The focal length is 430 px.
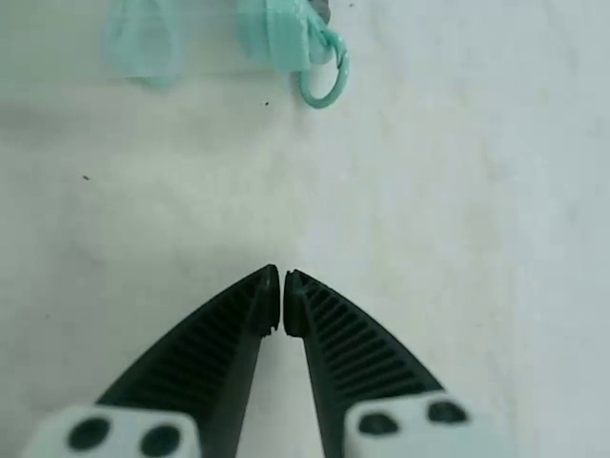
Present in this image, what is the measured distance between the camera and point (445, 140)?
17.8 centimetres

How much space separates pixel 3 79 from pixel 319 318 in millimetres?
142

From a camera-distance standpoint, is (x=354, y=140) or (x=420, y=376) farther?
(x=354, y=140)

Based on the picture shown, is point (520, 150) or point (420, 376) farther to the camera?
point (520, 150)

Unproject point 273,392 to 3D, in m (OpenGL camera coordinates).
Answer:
(-0.016, -0.064, -0.169)

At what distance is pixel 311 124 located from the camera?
16.8cm

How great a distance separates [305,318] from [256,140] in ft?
0.25

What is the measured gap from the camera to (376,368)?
9.5 cm

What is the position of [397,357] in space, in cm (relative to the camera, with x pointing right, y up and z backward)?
(1.9, -2.9, -9.8)

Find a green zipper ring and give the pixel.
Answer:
[323,85]

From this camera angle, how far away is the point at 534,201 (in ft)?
0.60

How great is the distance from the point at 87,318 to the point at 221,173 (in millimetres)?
71

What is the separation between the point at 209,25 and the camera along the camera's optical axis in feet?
0.52

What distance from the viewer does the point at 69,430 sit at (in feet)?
0.24

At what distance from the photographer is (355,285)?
0.560ft

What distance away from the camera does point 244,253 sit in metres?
0.16

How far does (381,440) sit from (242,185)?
0.360ft
